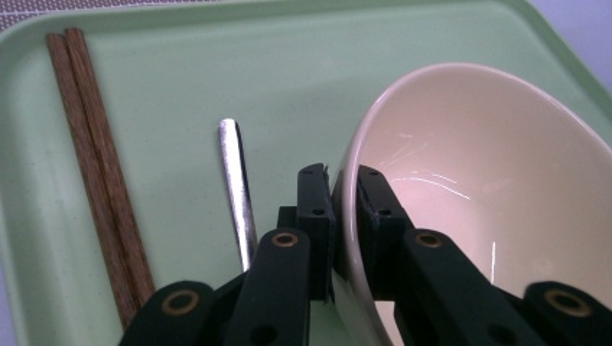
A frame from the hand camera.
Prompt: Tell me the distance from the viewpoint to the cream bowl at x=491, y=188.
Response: Around 14.8 centimeters

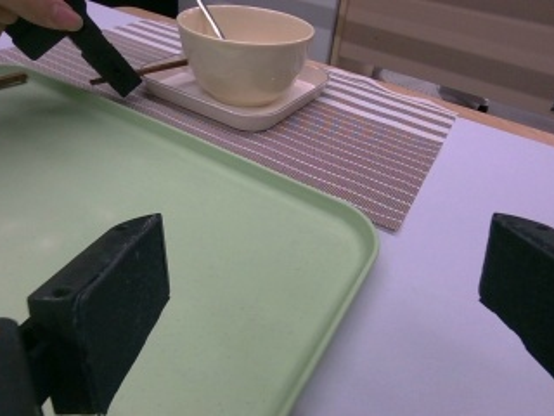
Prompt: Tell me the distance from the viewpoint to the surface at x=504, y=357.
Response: Around 17.6 centimeters

